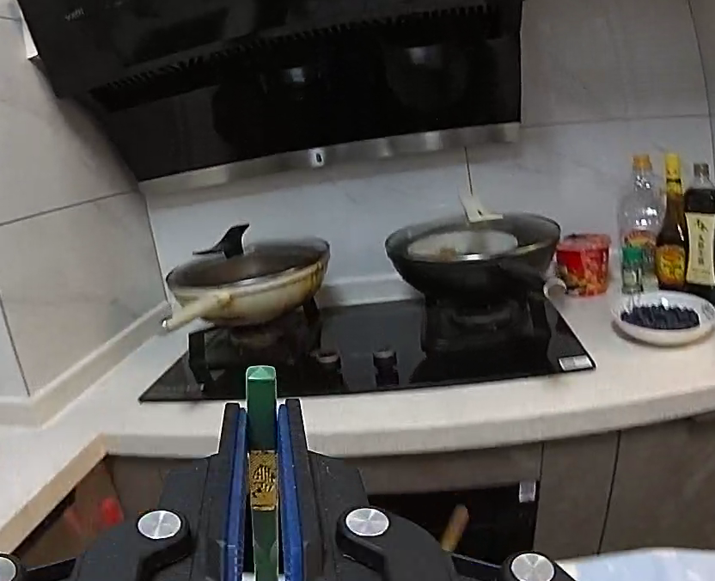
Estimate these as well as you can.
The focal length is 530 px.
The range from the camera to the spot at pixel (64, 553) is 62.4 centimetres.
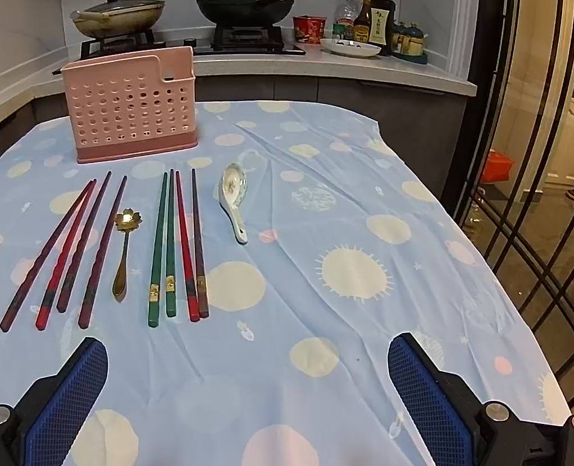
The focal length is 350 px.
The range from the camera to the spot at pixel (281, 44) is 98.2 centimetres.
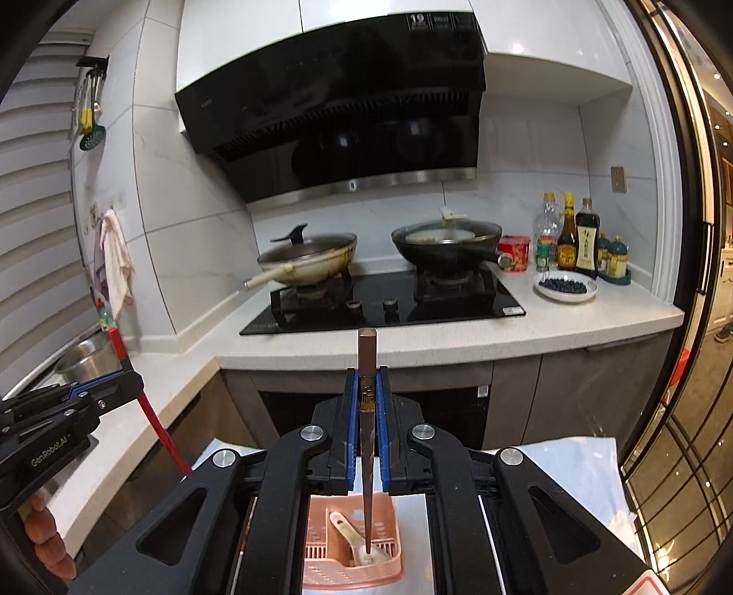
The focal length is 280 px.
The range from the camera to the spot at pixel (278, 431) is 76.7 centimetres.
